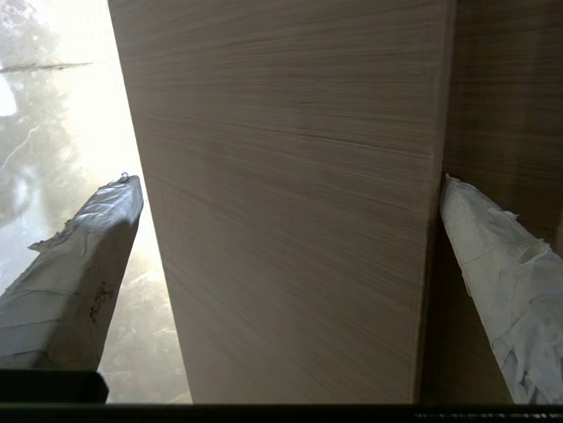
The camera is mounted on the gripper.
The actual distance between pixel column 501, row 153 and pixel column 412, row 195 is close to 1.1 in.
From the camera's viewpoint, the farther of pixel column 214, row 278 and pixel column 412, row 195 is pixel column 214, row 278.
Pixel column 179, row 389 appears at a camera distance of 28.7 in.
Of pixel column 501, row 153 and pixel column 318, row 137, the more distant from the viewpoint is pixel column 318, row 137.
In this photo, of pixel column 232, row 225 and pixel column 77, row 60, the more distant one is pixel column 77, row 60.
